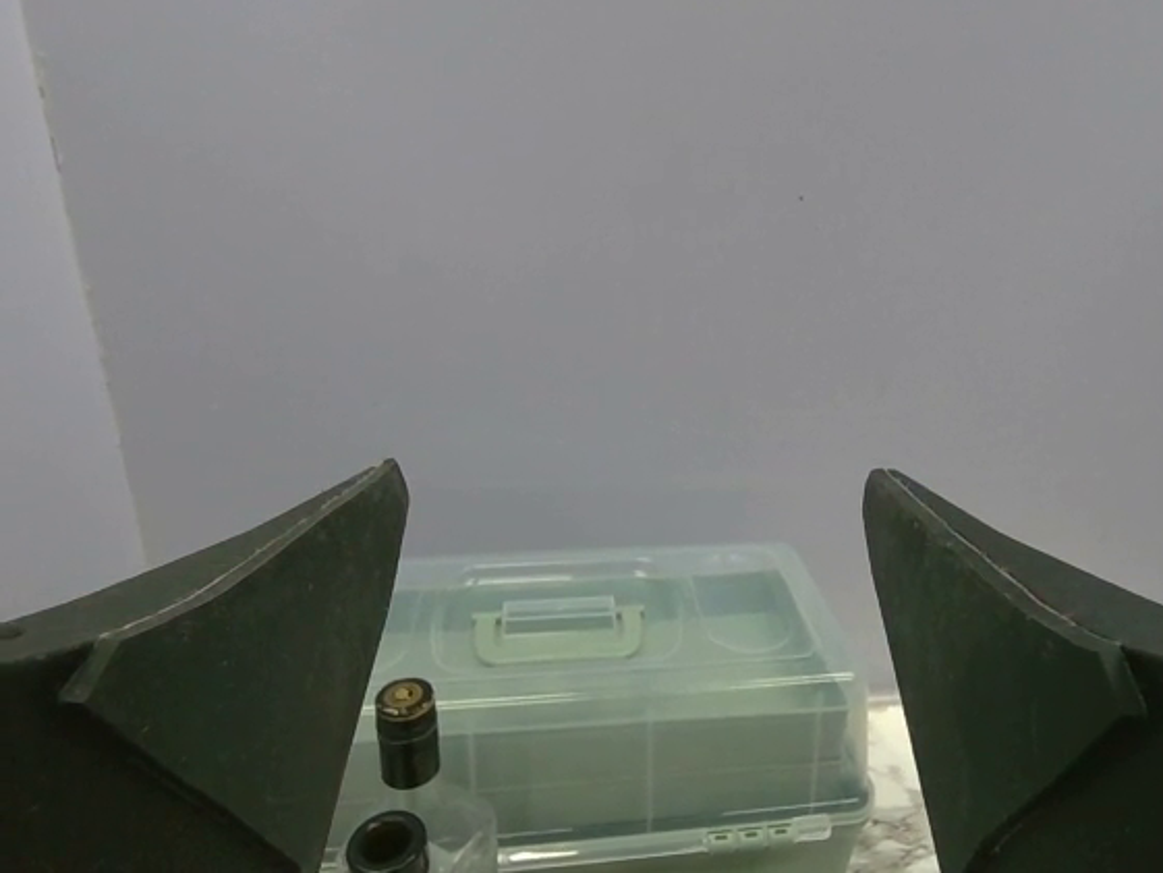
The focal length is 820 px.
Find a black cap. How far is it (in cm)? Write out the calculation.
Location: (403, 708)
Edge pixels: (403, 678), (411, 786)
Apparent span = sqrt((411 - 403)^2 + (786 - 678)^2) = 108 px
Physical span ≈ 5.2 cm
Distance = focal length * physical span / apparent span = 820 * 5.2 / 108 = 39.5 cm
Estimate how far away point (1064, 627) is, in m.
0.078
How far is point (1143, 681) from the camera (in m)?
0.064
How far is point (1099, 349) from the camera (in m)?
0.738
